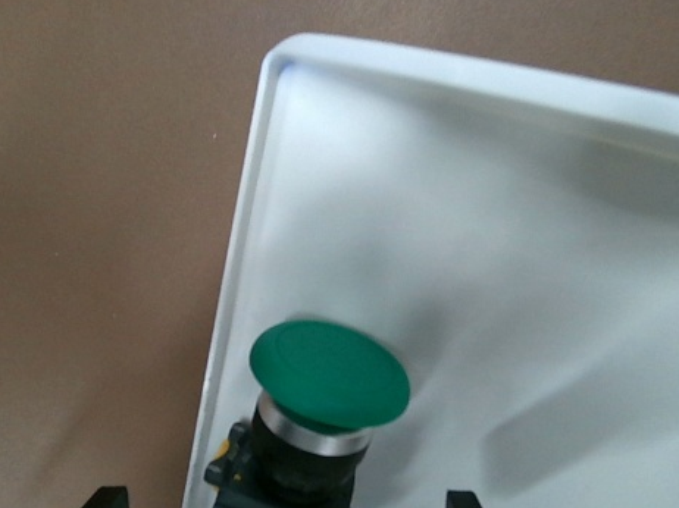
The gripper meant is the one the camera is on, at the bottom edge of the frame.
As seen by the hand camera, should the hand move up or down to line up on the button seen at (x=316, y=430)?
up
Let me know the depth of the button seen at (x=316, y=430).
0.16 metres
